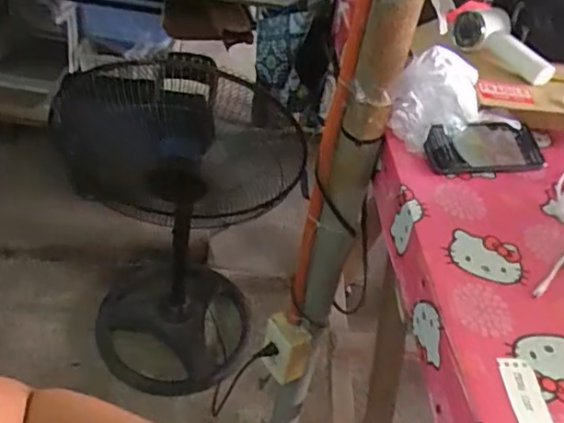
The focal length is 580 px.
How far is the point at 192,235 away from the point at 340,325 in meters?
0.575

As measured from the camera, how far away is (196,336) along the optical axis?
1.450 metres

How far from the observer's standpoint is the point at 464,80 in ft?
2.381

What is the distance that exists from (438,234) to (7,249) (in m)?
1.344

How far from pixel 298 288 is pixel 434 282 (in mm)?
438

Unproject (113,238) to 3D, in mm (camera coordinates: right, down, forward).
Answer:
(-505, 81, 1732)

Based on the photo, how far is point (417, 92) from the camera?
730 mm

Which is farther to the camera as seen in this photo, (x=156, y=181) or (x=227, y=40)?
(x=227, y=40)

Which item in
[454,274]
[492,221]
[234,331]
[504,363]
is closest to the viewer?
[504,363]

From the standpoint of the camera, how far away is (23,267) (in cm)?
161.8

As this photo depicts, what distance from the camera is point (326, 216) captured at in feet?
2.948

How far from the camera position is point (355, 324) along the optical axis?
133.4 centimetres

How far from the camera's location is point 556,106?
78.5cm

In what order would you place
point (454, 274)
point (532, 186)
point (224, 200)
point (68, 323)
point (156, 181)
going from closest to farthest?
point (454, 274) → point (532, 186) → point (156, 181) → point (224, 200) → point (68, 323)

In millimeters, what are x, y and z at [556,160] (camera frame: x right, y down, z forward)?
(371, -69, 789)

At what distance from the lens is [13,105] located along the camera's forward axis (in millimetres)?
1945

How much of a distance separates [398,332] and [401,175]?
0.405 metres

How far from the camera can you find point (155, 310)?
1511 mm

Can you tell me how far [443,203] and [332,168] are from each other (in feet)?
0.640

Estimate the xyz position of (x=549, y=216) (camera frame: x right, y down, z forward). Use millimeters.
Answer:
(331, 6, 719)

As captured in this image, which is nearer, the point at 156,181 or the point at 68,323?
the point at 156,181

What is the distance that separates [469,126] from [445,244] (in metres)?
0.209

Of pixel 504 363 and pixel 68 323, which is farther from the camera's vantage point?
pixel 68 323
